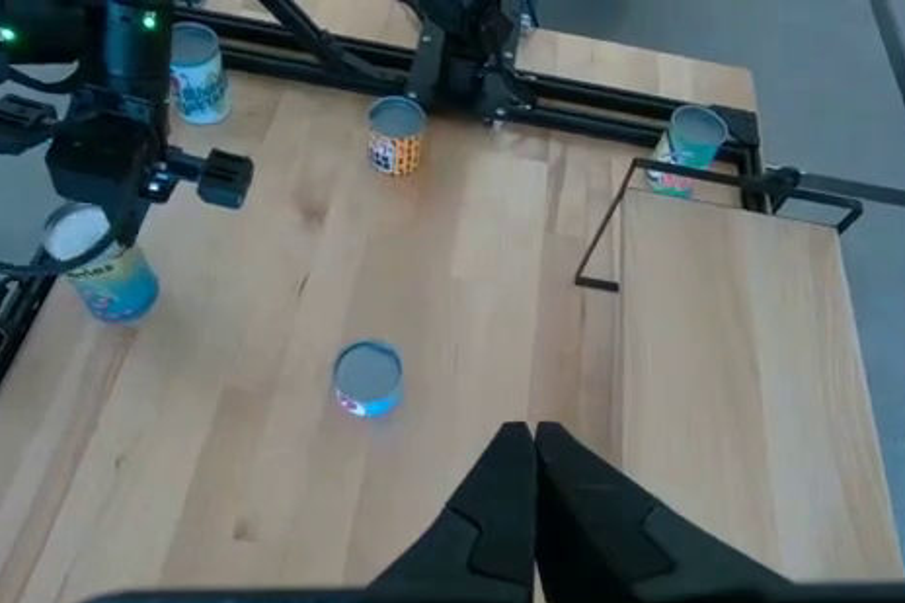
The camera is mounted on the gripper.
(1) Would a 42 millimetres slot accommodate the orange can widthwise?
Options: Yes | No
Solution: No
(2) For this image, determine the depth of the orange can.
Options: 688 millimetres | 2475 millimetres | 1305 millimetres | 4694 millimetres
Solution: 688 millimetres
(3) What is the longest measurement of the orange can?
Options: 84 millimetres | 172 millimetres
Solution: 84 millimetres
